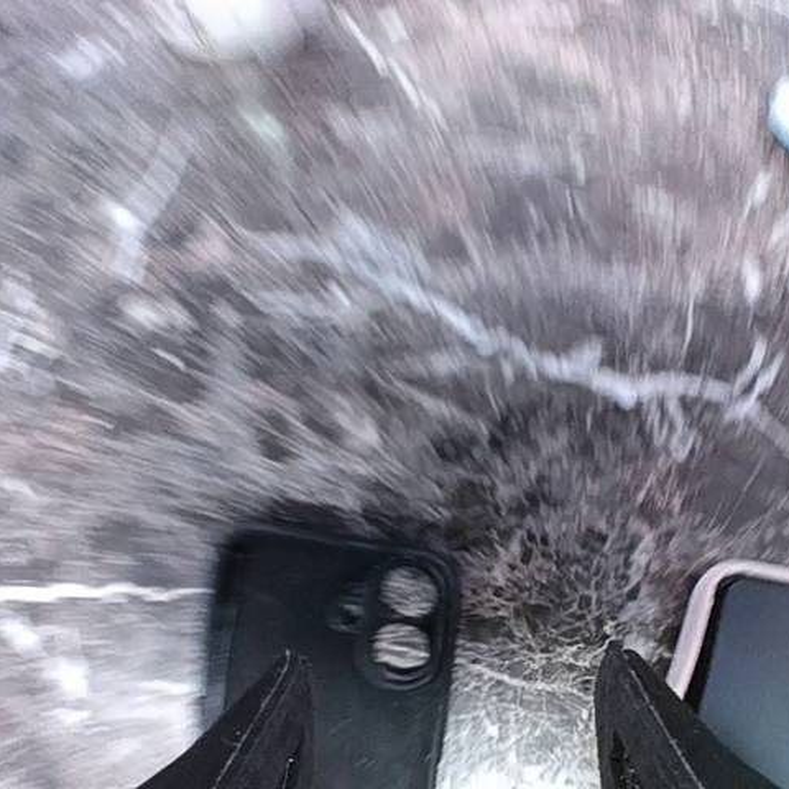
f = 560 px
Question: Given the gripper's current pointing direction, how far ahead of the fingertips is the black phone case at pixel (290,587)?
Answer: 5.8 cm

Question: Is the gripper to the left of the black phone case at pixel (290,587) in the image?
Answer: No

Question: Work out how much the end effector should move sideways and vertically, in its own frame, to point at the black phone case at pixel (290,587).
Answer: Left by 5.1 cm and down by 3.6 cm

